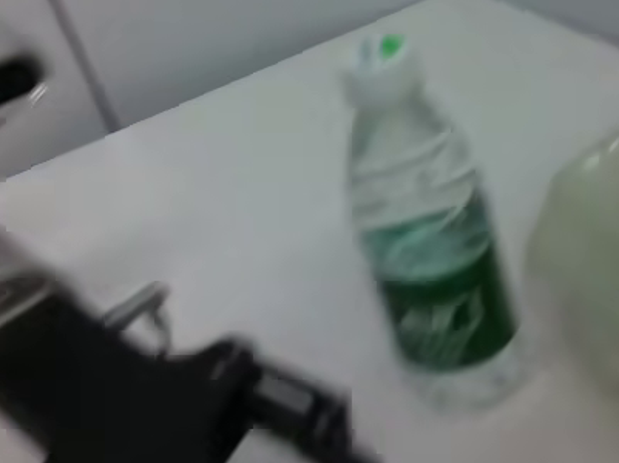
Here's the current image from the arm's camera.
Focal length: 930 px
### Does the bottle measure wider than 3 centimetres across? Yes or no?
Yes.

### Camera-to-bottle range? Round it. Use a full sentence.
From the viewpoint of this photo, the bottle is 38 centimetres away.

